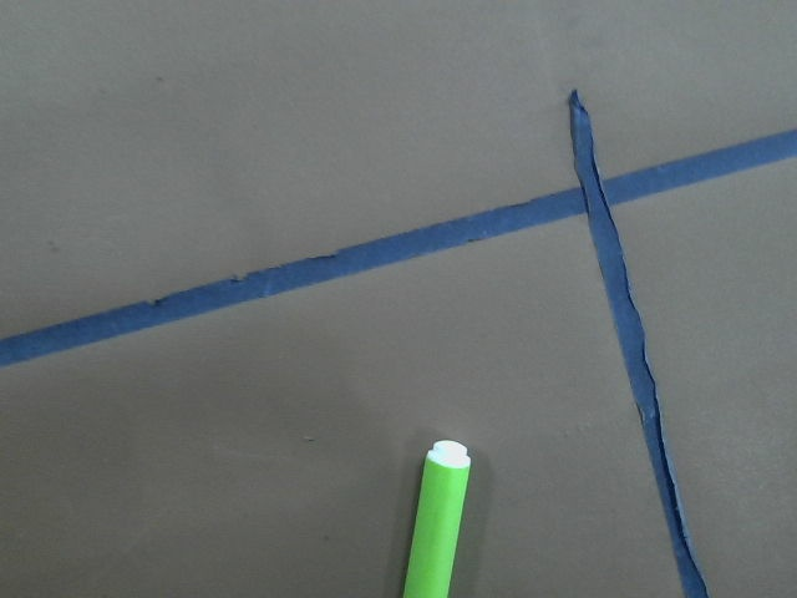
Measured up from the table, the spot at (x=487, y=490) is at 0 inches.
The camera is 8 inches above the table.
